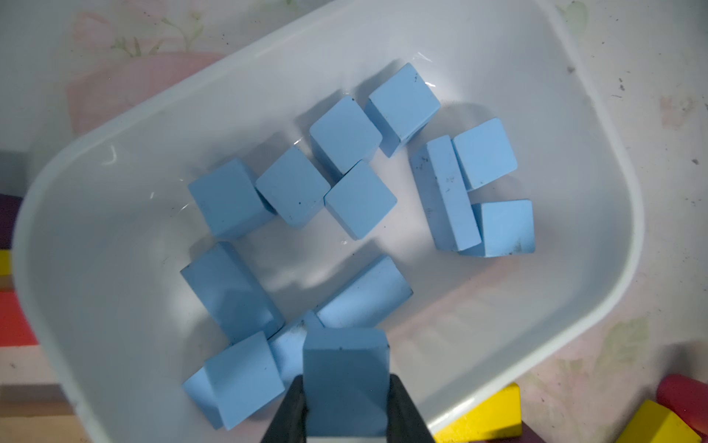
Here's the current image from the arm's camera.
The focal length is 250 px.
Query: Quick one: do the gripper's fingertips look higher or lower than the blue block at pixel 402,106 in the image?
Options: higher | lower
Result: lower
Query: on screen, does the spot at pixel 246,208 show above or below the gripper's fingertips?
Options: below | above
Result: above
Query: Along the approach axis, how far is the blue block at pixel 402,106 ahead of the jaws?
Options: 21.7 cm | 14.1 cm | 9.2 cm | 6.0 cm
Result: 9.2 cm
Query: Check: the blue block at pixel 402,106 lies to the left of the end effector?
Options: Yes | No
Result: No
